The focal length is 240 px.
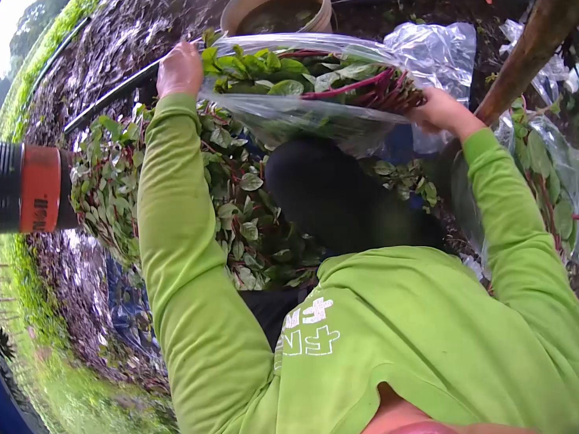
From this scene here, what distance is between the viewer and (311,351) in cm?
21.9

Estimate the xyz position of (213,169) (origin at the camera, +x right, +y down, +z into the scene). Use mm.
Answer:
(-258, -159, 780)

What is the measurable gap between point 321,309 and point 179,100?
0.317m

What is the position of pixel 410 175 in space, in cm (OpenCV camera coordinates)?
(41.6, -14.1, 75.0)

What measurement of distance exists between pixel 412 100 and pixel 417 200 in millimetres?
493

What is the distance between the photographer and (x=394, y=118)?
37.7 centimetres

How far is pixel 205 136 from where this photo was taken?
791 mm

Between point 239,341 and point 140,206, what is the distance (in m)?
0.183

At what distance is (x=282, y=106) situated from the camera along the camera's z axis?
0.361 metres

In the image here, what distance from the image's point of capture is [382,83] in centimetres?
31.9

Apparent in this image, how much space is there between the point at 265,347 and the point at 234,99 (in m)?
0.370

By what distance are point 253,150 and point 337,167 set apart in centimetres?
36.8

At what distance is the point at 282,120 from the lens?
38.9cm

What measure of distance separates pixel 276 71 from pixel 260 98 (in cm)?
9.6

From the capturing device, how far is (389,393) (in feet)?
0.417

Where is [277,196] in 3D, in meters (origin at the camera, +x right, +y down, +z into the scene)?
(-0.024, -0.040, 0.478)

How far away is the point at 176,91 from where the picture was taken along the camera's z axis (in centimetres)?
26.9

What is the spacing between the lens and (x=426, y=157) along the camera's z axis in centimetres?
71.4
